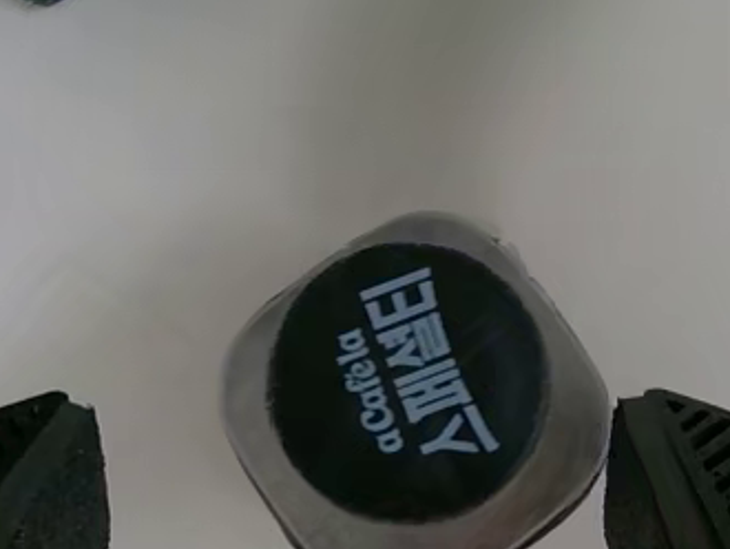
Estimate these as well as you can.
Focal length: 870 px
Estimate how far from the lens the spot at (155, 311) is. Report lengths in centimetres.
Close to 28.6 centimetres.
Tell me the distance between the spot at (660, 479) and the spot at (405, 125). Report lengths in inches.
About 8.3 inches apart.
